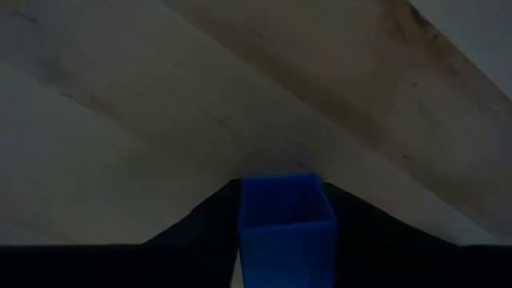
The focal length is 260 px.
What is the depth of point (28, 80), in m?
0.09
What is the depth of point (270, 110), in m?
0.09
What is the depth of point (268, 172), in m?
0.10
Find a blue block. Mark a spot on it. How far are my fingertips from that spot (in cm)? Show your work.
Where the fingertips would meet: at (284, 189), depth ≈ 10.9 cm
Blue block: at (296, 233), depth ≈ 7.8 cm
Forward = object depth - fingertip depth = 7.8 - 10.9 = -3.1 cm
Right of the fingertips ≈ 0.1 cm
Down from the fingertips ≈ 0.8 cm
Total distance = √(forward² + right² + down²) = √((-3.1)² + 0.1² + 0.8²) = 3.2 cm
